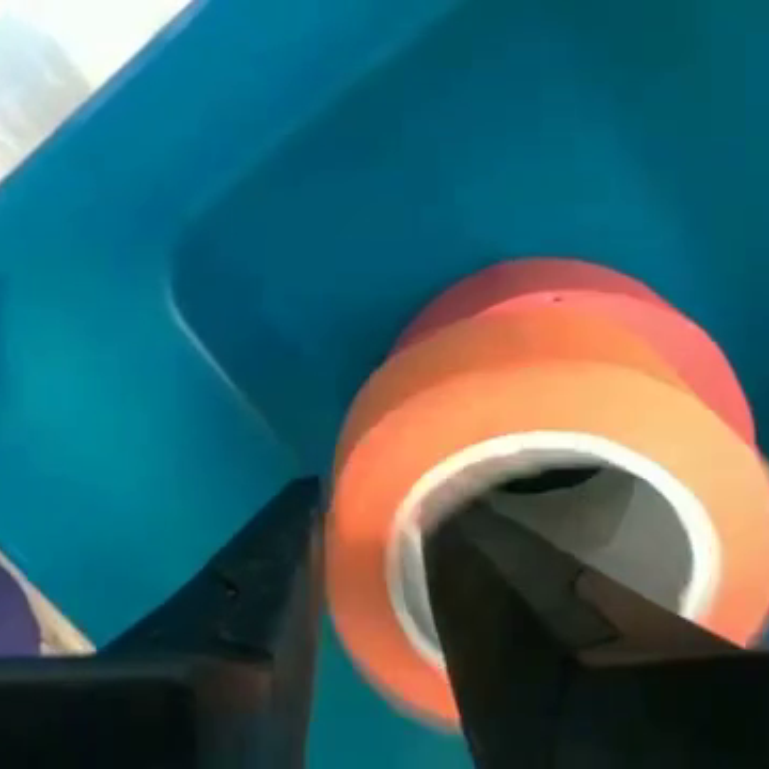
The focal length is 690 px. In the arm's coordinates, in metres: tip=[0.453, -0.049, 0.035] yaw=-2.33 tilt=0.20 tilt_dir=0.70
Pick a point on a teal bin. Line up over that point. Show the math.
Teal bin: at (110, 278)
Going straight down, the gripper lands at: (382, 500)
Error right in the picture ≈ -0.052 m
Error up in the picture ≈ 0.030 m
Picture right, in the arm's axes = (cos(yaw), sin(yaw)) = (cos(-2.33), sin(-2.33)) = (-0.688, -0.725)
Picture up, in the arm's axes = (-sin(yaw), cos(yaw)) = (0.725, -0.688)
Move = error right × picture right + error up × picture up = -0.052 × (-0.688, -0.725) + 0.030 × (0.725, -0.688) = (0.058, 0.017) m
Target = tip + move = (0.453, -0.049) + (0.058, 0.017) = (0.511, -0.032) m
Distance to move = √(0.058² + 0.017²) = 0.060 m
Already lined up (within 0.02 m)? 0.060 ≥ 0.02, so no
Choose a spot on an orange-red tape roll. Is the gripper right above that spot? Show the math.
Orange-red tape roll: at (556, 462)
Going straight down, the gripper lands at: (382, 500)
Error right in the picture ≈ 0.022 m
Error up in the picture ≈ 0.016 m
Picture right, in the arm's axes = (cos(yaw), sin(yaw)) = (cos(-2.33), sin(-2.33)) = (-0.688, -0.725)
Picture up, in the arm's axes = (-sin(yaw), cos(yaw)) = (0.725, -0.688)
Move = error right × picture right + error up × picture up = 0.022 × (-0.688, -0.725) + 0.016 × (0.725, -0.688) = (-0.004, -0.027) m
Target = tip + move = (0.453, -0.049) + (-0.004, -0.027) = (0.449, -0.076) m
Distance to move = √((-0.004)² + (-0.027)²) = 0.027 m
Lined up (within 0.02 m)? 0.027 ≥ 0.02, so no
